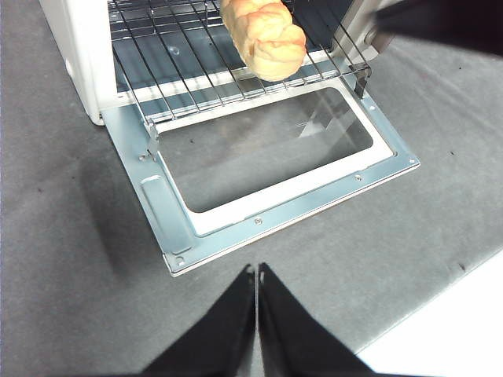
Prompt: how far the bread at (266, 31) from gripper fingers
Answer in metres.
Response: 0.244 m

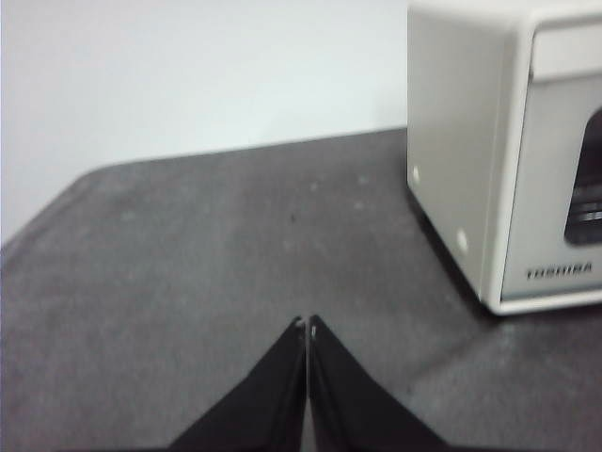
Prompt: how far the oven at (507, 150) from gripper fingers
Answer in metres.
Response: 0.155 m

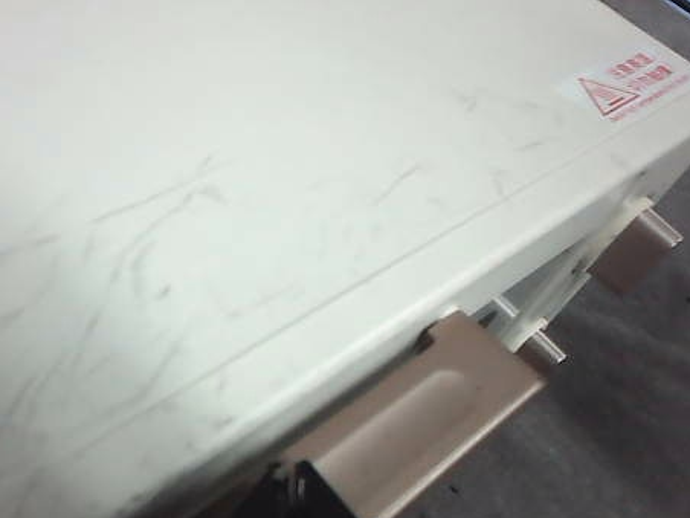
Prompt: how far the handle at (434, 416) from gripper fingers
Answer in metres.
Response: 0.038 m

